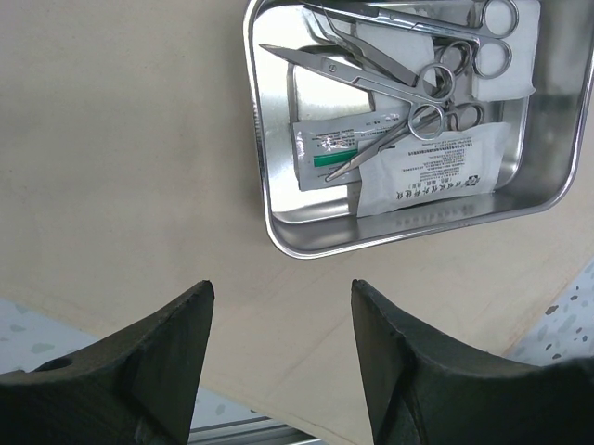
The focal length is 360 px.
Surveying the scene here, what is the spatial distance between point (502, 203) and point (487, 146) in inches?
1.88

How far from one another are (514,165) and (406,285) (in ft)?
0.453

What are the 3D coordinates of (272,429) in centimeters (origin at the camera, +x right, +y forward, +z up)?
(-2.8, 33.1, -18.8)

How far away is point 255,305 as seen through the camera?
280 mm

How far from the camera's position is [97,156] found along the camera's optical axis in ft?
0.705

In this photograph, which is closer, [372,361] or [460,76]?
[372,361]

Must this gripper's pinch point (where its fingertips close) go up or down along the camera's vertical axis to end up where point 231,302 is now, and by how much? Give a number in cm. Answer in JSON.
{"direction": "down", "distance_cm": 3.4}

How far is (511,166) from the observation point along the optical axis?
30.6cm

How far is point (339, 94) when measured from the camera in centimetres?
24.2

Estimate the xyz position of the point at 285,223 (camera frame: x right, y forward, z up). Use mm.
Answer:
(-13, 263, 1)

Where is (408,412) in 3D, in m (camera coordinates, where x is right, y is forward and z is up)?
(0.022, 0.076, -0.040)

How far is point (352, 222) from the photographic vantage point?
271 mm

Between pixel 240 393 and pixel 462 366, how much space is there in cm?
27.8

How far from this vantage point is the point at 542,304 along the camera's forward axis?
383mm

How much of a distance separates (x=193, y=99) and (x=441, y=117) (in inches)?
6.63

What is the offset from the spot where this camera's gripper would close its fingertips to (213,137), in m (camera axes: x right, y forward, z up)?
(-0.049, 0.082, 0.081)

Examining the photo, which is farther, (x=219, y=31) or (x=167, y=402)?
(x=219, y=31)

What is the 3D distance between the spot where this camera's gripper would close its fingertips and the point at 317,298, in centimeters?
15.1

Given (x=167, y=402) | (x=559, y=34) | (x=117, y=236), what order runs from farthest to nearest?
1. (x=559, y=34)
2. (x=117, y=236)
3. (x=167, y=402)

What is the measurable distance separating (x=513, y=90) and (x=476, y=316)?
8.29 inches

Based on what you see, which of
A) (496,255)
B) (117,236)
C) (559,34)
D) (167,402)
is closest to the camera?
(167,402)

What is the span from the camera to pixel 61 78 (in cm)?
19.7

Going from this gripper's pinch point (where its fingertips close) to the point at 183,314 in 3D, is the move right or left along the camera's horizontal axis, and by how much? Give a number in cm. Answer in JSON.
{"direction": "left", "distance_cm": 2.7}

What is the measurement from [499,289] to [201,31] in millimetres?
340

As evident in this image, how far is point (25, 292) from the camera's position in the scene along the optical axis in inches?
9.04

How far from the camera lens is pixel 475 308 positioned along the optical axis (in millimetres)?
351
